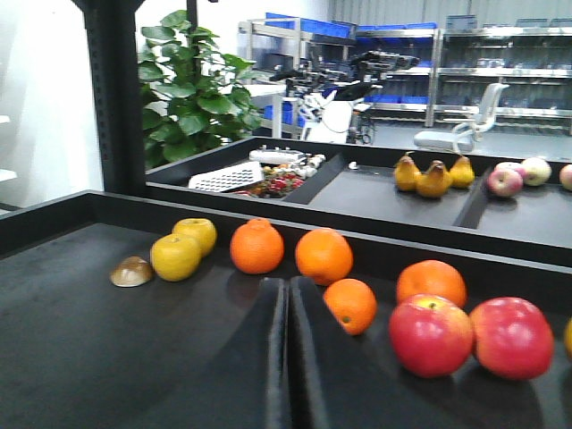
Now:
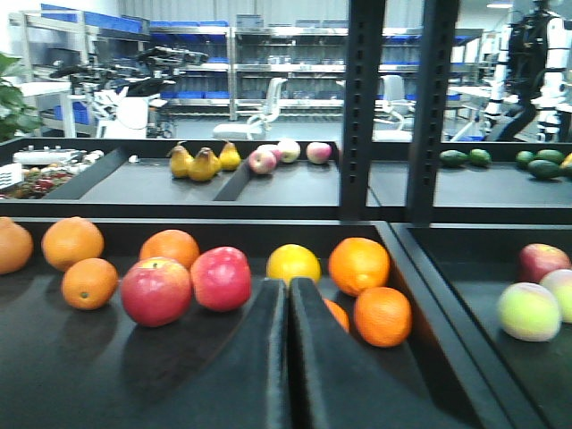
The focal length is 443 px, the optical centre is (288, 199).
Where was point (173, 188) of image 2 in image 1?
[400, 202]
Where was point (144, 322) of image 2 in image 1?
[417, 371]
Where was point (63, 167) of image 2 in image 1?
[293, 169]
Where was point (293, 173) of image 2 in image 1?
[544, 200]
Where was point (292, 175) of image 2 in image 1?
[543, 203]
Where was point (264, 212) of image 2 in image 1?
[533, 250]
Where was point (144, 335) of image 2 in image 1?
[414, 386]
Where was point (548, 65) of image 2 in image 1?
out of view
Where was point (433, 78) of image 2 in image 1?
out of view
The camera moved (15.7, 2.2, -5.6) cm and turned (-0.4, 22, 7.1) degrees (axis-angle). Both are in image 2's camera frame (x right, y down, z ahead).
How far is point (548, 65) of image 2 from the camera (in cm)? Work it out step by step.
In image 1: out of view, so can't triangulate
Estimated depth ≈ 221.3 cm
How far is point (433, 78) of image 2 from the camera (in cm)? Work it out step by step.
In image 1: out of view, so can't triangulate
Estimated depth ≈ 75.7 cm
